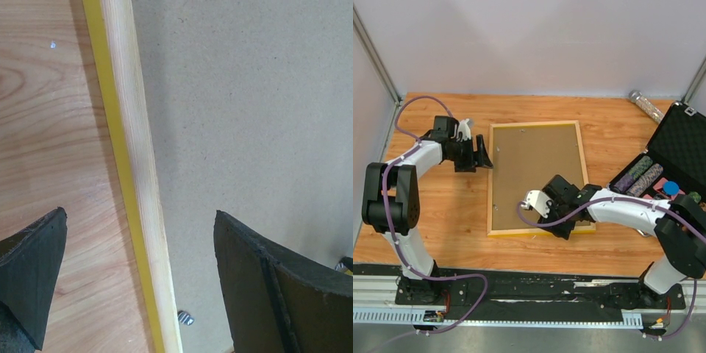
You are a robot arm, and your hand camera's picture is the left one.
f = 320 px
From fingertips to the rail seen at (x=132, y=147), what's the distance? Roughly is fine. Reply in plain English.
The rail seen at (x=132, y=147) is located 4 centimetres from the end effector's fingertips.
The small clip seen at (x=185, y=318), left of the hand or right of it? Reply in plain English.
The small clip seen at (x=185, y=318) lies to the gripper's right.
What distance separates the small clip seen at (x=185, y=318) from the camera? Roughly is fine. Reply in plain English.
Seen from the camera, the small clip seen at (x=185, y=318) lies at a depth of 25 centimetres.
